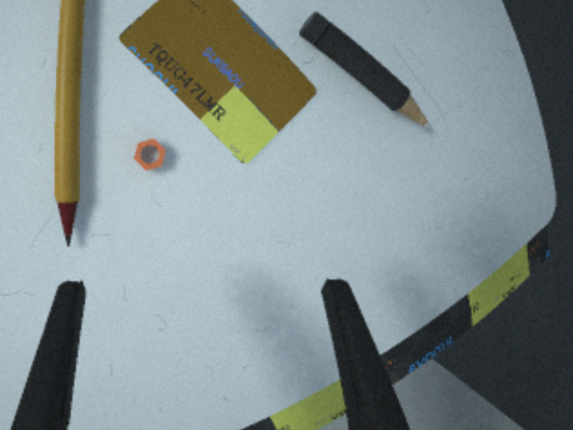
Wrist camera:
Give me the range from the camera to pixel <71, 73>. In centimetres, please. Digits only.
14.4
Give me the range from the camera to pixel <501, 133>. In centimetres, please. Digits only.
24.3
Give me the range from the camera to the nut located at <138, 155>. In centimetres, please. Digits only.
16.3
Give me the range from the camera to the marker located at <69, 84>. In centimetres, please. Digits only.
14.4
Give me the range from the camera to the card located at <220, 64>. In centimetres, please. Digits only.
17.5
Give me the range from the camera to pixel <494, 381>. In centimetres, please. Digits only.
156.7
Of the two, pixel <483, 390> and pixel <211, 158>, which is closest to the camera?
pixel <211, 158>
